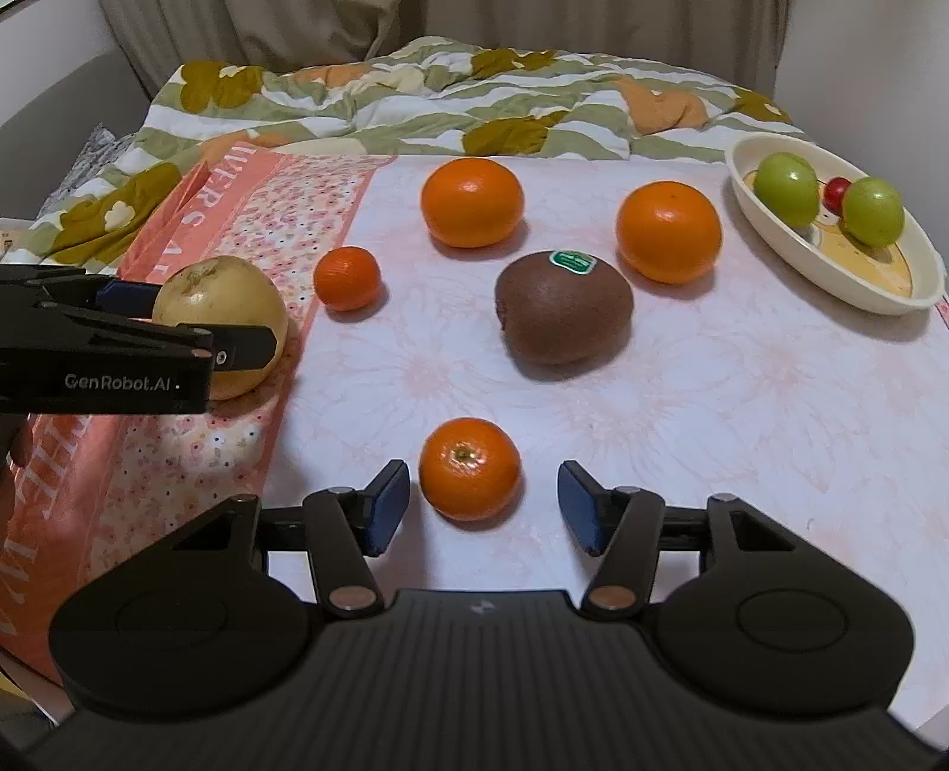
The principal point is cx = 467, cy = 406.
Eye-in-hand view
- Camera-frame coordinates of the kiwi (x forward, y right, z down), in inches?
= (7.0, 1.3, -0.9)
